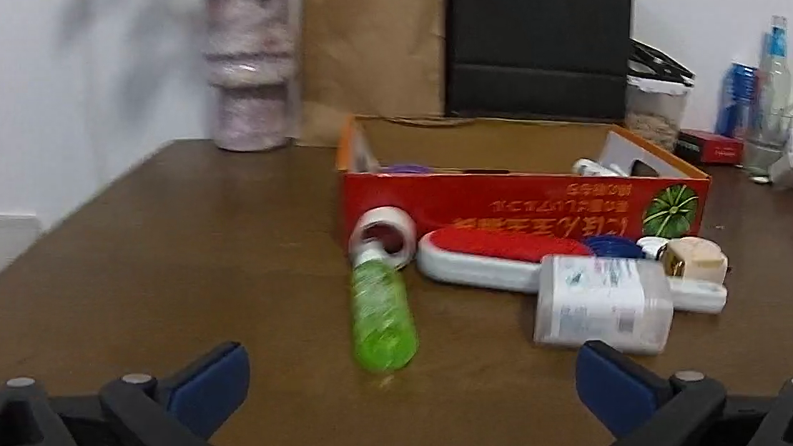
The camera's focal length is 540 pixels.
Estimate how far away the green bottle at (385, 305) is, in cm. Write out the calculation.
Physical size ≈ 3.5 cm
Edges: (349, 308), (409, 304)
Apparent size = √((409 - 349)² + (308 - 304)²) = 60 px
Depth = focal length · physical size / apparent size = 540 · 3.5 / 60 = 31.5 cm
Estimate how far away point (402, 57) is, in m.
0.72
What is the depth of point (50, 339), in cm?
29.4
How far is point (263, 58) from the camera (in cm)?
67.8
